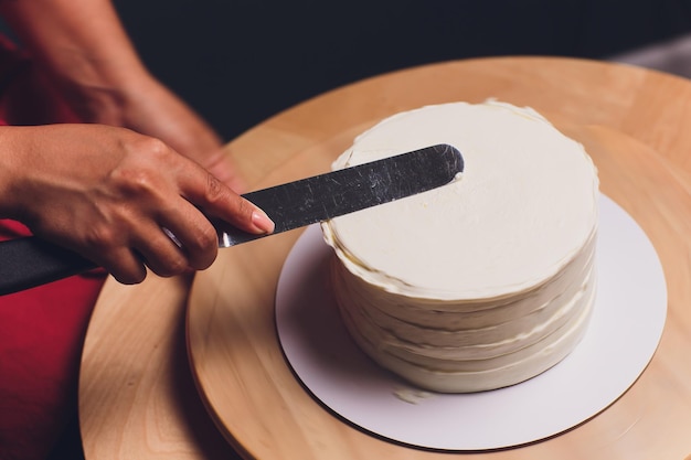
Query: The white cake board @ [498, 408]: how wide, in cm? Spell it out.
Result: Twenty-three centimetres.
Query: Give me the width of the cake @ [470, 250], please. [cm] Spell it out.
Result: Seventeen centimetres.
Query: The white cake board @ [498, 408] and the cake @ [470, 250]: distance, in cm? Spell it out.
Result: Ten centimetres.
